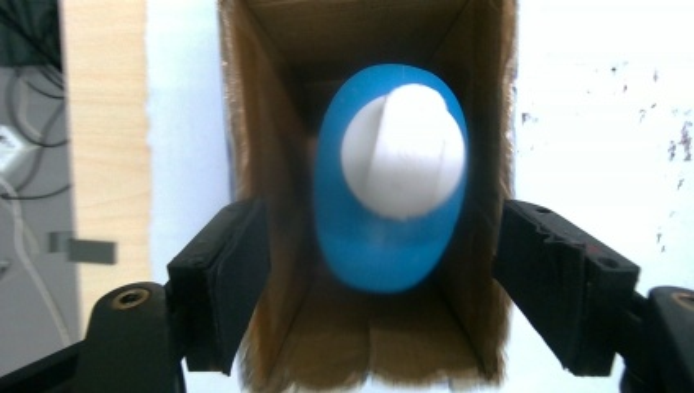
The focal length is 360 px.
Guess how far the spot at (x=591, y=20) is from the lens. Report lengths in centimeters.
About 27.1 cm.
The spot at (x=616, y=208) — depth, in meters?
About 0.280 m.
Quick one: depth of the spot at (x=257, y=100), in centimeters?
About 14.3 cm.
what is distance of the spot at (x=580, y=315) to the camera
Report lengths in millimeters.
About 68 mm.
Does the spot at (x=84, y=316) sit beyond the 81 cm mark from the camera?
Nope.
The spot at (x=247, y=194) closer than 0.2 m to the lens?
Yep.
